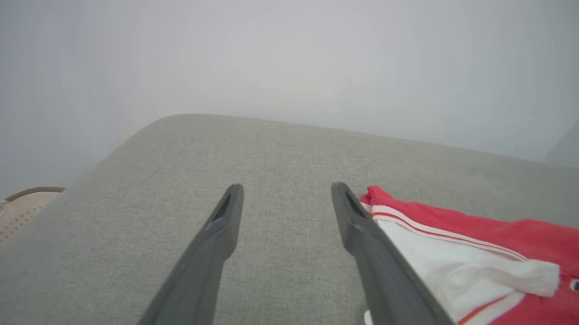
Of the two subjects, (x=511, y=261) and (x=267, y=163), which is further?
(x=267, y=163)

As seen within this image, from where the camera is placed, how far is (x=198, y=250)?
0.065 m

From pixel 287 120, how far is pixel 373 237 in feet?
1.833

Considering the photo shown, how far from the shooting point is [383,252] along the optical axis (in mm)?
65

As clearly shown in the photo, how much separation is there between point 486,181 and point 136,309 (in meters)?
0.420

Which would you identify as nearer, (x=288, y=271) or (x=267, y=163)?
(x=288, y=271)

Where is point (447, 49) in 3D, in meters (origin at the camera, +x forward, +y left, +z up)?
(0.492, -0.356, 0.241)

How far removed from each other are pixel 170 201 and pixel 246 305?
152 mm

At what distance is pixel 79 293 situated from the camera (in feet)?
0.605

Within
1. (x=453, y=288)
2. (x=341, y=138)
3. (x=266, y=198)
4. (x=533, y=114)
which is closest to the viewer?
(x=453, y=288)

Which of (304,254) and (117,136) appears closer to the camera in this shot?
(304,254)

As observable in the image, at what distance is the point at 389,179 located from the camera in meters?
0.294

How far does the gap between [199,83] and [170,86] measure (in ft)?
0.267

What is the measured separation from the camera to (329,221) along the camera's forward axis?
0.240 meters

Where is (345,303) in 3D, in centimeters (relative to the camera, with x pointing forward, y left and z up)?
(18.1, -4.6, -12.3)

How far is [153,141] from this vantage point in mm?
371

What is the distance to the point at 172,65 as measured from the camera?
548 millimetres

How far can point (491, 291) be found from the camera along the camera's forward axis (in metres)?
0.174

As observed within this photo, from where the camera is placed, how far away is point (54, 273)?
19.6cm

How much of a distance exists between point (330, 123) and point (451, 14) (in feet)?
1.140

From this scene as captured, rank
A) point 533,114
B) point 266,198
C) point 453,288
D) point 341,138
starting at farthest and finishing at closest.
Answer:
point 533,114 > point 341,138 > point 266,198 > point 453,288

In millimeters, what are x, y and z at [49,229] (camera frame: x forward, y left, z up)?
(231, 268, -83)

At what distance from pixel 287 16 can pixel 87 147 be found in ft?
2.443
